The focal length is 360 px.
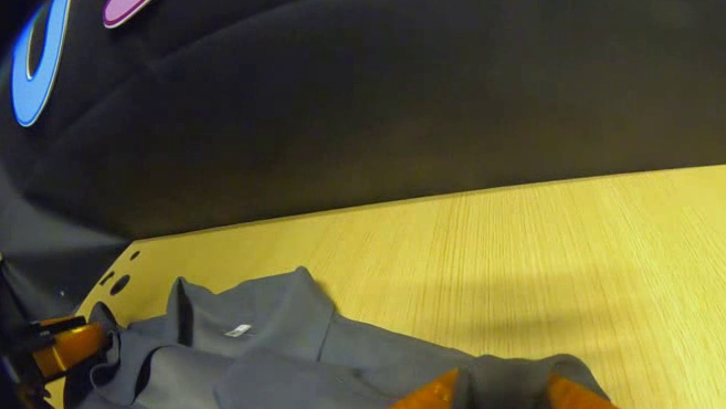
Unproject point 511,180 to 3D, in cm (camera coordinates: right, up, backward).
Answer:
(14.1, 2.7, -31.9)

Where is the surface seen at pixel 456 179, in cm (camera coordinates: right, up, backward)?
(9.0, 2.8, -33.3)

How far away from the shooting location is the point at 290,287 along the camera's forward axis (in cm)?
27.6

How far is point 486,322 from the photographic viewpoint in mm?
203

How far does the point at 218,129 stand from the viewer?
33.2 centimetres

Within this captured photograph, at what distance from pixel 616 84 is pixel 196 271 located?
501 mm

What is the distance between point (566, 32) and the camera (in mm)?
195

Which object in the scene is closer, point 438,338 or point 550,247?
point 438,338

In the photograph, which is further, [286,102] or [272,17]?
[286,102]

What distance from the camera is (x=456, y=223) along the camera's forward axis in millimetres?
307

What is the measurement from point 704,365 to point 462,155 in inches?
10.59

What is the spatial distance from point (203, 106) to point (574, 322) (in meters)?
0.368

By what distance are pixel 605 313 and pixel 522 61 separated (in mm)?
210

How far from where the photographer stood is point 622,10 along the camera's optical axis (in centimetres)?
16.5

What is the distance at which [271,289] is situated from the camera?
291mm

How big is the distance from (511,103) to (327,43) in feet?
0.507

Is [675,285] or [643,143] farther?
[643,143]

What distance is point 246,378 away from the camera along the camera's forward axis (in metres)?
0.212

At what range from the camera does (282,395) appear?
19.1 centimetres

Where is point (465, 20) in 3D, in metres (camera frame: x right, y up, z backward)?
(0.059, 0.147, -0.210)

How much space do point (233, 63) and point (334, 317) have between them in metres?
0.247
